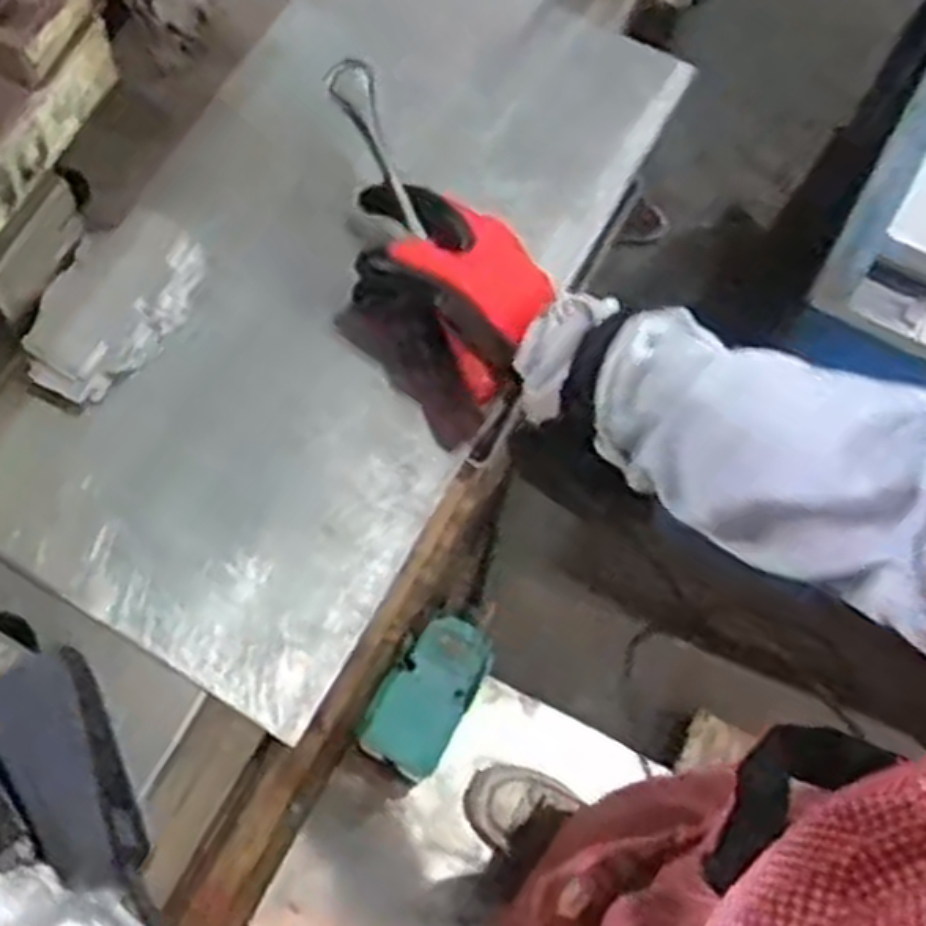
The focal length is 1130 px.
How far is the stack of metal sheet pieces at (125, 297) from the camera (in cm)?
66.3
